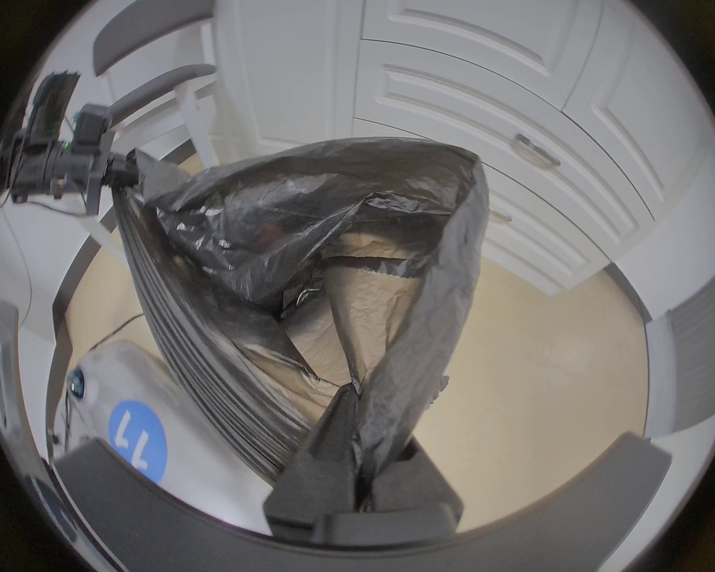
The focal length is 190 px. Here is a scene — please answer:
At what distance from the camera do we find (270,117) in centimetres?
42.0

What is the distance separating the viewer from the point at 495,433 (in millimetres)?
338

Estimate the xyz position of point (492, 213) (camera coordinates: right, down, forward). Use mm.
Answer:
(346, -185, 414)

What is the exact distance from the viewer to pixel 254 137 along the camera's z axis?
49.8 cm

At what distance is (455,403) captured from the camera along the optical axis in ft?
1.201

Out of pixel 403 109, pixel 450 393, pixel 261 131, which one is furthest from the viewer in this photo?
pixel 261 131

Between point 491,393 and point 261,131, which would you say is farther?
point 261,131

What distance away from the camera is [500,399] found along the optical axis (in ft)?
1.228

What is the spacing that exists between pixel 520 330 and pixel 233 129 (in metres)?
1.144

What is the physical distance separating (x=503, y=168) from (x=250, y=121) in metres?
0.720

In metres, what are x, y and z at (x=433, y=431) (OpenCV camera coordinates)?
(0.164, 0.311, 0.339)

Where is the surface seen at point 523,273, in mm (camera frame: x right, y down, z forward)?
(550, -41, 518)

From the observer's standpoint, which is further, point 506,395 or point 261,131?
point 261,131

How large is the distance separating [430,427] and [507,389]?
0.790 ft

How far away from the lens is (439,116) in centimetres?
29.1

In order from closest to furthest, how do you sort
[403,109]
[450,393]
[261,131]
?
[403,109] < [450,393] < [261,131]

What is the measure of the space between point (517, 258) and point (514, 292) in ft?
0.359

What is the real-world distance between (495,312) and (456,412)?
294 millimetres

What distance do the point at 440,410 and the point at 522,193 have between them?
525mm

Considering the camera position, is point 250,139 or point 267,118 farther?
point 250,139

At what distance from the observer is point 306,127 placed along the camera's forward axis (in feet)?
1.395

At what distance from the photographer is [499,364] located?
414 millimetres

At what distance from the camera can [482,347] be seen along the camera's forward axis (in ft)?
1.407
